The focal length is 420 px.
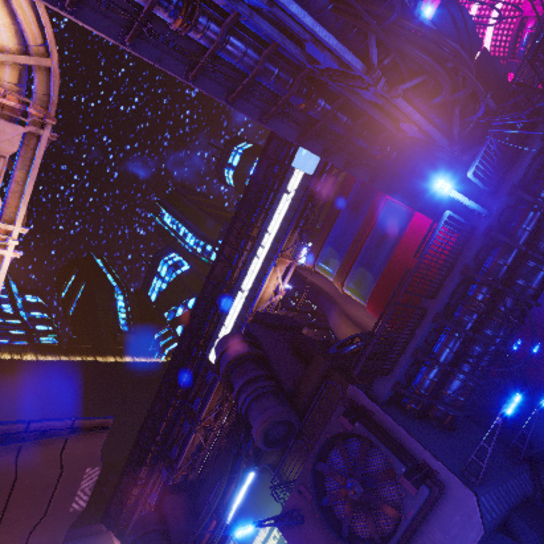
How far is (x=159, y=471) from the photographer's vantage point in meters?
59.4

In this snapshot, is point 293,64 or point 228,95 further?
point 293,64

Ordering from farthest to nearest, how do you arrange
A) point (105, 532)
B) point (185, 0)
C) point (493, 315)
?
1. point (105, 532)
2. point (493, 315)
3. point (185, 0)

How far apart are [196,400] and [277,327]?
2767cm

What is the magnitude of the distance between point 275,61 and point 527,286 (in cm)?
1170

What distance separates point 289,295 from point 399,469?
2183 inches

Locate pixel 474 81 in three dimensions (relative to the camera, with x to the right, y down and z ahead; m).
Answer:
(4.88, -4.58, 10.23)

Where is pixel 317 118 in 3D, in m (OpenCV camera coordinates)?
(1.67, -5.65, 15.69)

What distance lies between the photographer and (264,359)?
2708cm

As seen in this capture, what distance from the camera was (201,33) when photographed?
11687mm

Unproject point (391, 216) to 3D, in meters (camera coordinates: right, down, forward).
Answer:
(11.51, -5.32, 40.87)

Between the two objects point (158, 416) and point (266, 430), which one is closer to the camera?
point (266, 430)

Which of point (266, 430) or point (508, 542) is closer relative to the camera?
point (508, 542)

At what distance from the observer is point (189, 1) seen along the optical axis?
11015 mm

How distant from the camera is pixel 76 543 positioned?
168 ft

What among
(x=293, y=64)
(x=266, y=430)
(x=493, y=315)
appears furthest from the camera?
(x=266, y=430)

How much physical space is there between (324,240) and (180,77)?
3468 cm

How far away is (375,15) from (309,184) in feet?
123

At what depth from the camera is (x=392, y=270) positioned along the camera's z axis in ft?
129

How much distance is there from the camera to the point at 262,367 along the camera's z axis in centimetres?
2615

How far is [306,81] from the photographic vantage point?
47.1 feet

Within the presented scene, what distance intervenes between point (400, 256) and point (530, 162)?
990 inches

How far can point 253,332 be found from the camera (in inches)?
1160
